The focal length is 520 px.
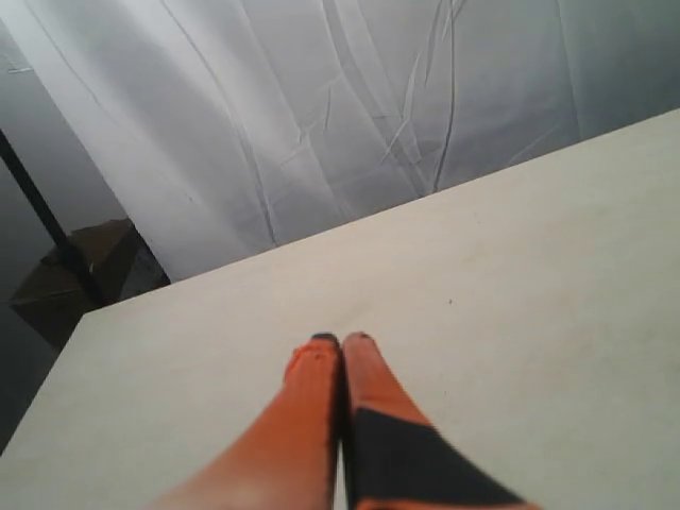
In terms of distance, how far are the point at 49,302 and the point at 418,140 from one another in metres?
0.658

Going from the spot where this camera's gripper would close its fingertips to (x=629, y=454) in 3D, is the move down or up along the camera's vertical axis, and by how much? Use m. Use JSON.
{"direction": "down", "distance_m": 0.111}

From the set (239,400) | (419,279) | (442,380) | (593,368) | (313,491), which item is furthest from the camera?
(419,279)

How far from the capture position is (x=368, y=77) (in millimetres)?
782

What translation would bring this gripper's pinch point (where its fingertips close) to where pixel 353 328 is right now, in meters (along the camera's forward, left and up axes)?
(0.414, -0.014, -0.068)

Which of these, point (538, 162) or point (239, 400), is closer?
point (239, 400)

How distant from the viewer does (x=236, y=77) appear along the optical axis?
760 millimetres

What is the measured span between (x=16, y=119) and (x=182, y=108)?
27.4 centimetres

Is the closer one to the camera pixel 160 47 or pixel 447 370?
pixel 447 370

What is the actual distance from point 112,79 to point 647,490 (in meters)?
0.746

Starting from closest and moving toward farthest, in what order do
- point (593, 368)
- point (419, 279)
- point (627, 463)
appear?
point (627, 463) → point (593, 368) → point (419, 279)

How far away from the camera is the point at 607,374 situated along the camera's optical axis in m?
0.393

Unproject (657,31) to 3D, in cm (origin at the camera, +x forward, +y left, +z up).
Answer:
(77.2, -46.6, 29.3)

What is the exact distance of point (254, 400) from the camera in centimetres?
49.3

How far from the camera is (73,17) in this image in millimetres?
690

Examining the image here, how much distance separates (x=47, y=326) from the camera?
2.932 feet

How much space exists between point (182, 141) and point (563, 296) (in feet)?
1.867

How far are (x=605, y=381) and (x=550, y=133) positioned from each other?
21.34 inches

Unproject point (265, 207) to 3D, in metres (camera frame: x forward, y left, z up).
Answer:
(0.850, 0.119, 0.039)

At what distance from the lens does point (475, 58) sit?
0.778 m

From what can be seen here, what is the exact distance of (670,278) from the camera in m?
0.453

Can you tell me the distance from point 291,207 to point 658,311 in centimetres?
55.6

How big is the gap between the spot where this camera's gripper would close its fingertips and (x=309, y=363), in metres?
0.023

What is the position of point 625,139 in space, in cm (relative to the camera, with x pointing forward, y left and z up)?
(67.8, -36.8, 11.8)

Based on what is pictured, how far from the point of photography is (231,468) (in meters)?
0.066

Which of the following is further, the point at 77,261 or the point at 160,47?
the point at 77,261

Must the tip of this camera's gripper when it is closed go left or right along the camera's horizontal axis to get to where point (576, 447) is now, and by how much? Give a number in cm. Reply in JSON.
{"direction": "right", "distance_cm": 15.7}
